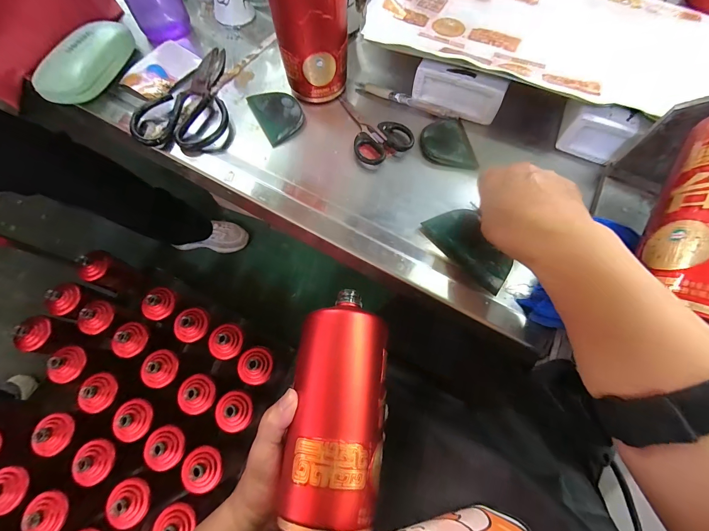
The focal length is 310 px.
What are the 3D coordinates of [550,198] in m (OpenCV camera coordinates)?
(0.145, -0.050, 0.227)

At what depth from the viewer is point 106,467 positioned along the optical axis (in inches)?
23.95

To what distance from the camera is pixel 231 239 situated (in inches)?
39.66

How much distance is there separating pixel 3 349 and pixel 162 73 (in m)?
1.177

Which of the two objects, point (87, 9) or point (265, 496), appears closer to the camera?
point (265, 496)

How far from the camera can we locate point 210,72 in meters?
0.413

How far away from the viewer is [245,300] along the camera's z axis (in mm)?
1048

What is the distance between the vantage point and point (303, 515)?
225 mm

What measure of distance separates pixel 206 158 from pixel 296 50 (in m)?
0.158

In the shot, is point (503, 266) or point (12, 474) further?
point (12, 474)

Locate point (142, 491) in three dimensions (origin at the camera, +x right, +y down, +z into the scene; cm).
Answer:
(-40.6, 43.3, 58.6)

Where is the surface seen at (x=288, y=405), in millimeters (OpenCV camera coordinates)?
(-54, 115, 252)

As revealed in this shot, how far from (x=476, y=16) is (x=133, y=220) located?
3.495ft

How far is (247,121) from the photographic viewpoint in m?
0.400

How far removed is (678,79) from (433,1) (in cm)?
29.1

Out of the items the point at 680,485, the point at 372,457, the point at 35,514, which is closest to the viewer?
the point at 680,485

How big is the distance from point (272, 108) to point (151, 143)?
14.5 cm

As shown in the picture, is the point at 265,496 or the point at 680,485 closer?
the point at 680,485

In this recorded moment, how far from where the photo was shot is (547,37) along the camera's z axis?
36.7cm

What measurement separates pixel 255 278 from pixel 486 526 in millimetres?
967

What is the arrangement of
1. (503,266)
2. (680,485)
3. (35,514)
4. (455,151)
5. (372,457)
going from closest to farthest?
(680,485) < (372,457) < (503,266) < (455,151) < (35,514)

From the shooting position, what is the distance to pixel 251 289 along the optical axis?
1.049 metres

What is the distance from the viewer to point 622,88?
0.320m
